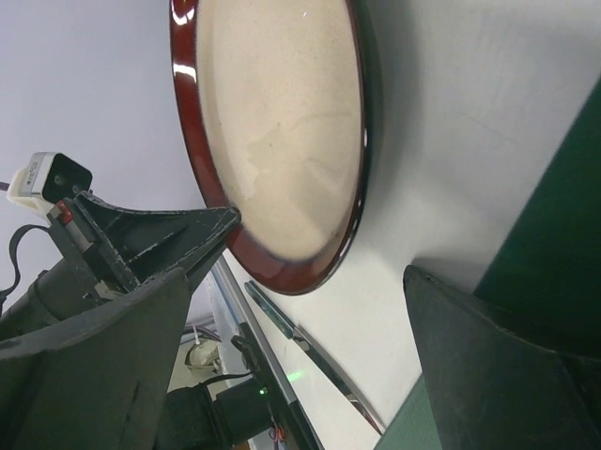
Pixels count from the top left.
Please verify whether the lens is less than 20 centimetres from the surface at <147, 415>.

Yes.

Where along the depth axis is the surface at <286, 165>, counting from the camera, in centimeters? Digits only.

20.2

Estimate the camera's range to the surface at <447, 165>. (in centimeters) Digits only.

11.9

Please report the distance between the lens and the surface at <333, 326>. (in centimeters) Digits only.

23.9

Which is farther away in this picture, the surface at <417, 300> or the surface at <555, 321>?

surface at <417, 300>

I want to know how far the surface at <458, 130> is from the camera. (in centimeters) Digits only.

11.1

